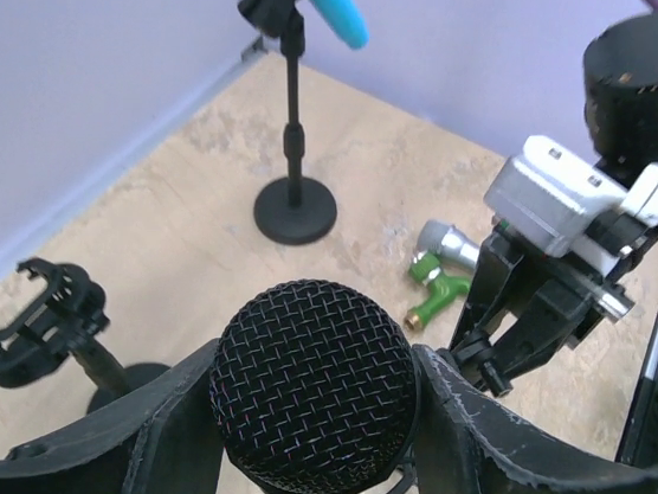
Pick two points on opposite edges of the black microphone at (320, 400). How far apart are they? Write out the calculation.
Physical size ≈ 4.7 cm
Edge pixels: (210, 393), (418, 407)
Apparent size = √((418 - 210)² + (407 - 393)²) = 208 px
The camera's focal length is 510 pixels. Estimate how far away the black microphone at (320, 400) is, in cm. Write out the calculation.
Distance from the camera = focal length × physical size / apparent size = 510 × 4.7 / 208 = 11.5 cm
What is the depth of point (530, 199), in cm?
21.1
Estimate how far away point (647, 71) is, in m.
0.230
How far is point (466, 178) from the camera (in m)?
0.746
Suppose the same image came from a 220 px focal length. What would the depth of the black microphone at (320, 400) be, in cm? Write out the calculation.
Distance from the camera = focal length × physical size / apparent size = 220 × 4.7 / 208 = 5.0 cm
